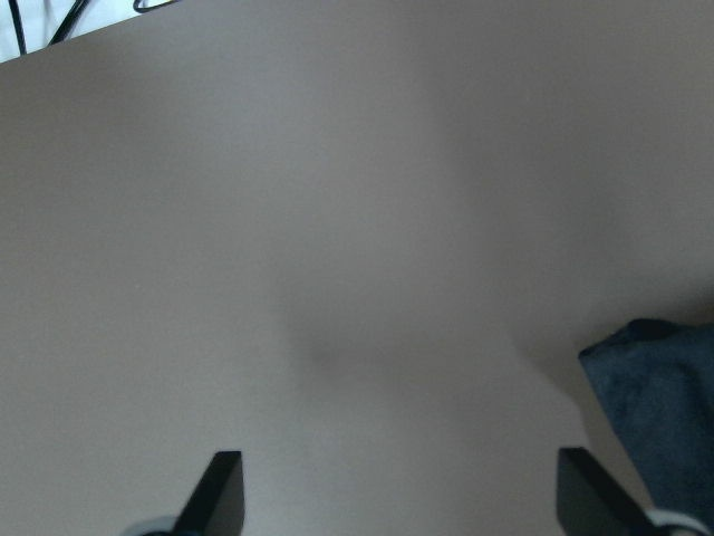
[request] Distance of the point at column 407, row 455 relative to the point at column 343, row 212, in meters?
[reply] 0.112m
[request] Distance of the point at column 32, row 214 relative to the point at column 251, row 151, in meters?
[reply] 0.114m
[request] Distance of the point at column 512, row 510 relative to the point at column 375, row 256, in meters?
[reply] 0.120m
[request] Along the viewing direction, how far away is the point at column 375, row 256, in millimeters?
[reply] 240mm
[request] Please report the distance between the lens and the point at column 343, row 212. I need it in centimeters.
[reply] 24.7cm
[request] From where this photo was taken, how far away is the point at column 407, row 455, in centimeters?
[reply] 21.5cm
